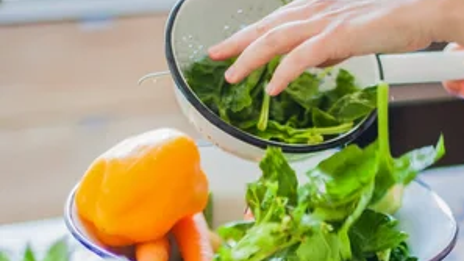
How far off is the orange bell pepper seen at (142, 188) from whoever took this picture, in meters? 1.247 meters
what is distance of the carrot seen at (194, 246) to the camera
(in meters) 1.284 meters
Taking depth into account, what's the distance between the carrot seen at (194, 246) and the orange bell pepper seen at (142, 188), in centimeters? 6.5 centimeters
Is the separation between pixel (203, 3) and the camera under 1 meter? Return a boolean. false
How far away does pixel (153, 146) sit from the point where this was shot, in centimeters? 126.1 centimeters
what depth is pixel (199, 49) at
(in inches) 55.0 inches
